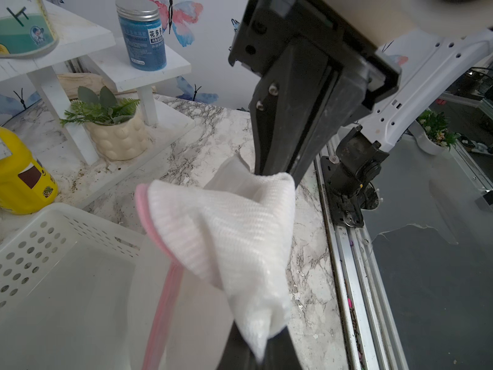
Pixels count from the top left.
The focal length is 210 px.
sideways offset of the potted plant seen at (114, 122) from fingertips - left 0.255 m
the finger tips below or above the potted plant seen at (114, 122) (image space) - below
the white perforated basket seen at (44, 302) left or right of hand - left
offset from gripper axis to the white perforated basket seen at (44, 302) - left 0.288 m, down 0.168 m
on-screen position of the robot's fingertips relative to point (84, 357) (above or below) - above
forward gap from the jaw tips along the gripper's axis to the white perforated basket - 0.124 m
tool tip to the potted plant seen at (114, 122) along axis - 0.322 m
